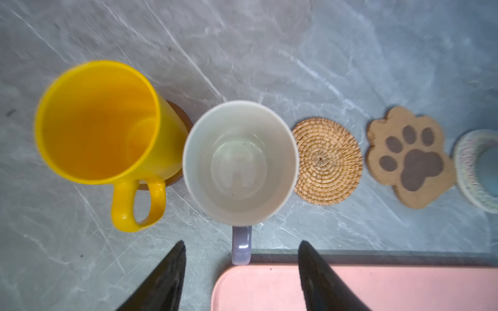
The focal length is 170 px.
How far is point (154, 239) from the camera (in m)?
0.211
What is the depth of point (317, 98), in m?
0.246
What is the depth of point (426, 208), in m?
0.229
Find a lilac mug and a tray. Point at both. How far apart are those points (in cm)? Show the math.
Lilac mug: at (240, 161), depth ≈ 22.2 cm
Tray: at (377, 291), depth ≈ 20.8 cm
Difference in the image plane ≈ 21.9 cm
Depth difference = 22.2 - 20.8 = 1.4 cm
Distance = √(difference in the image plane² + depth difference²) = √(21.9² + 1.4²) = 21.9 cm
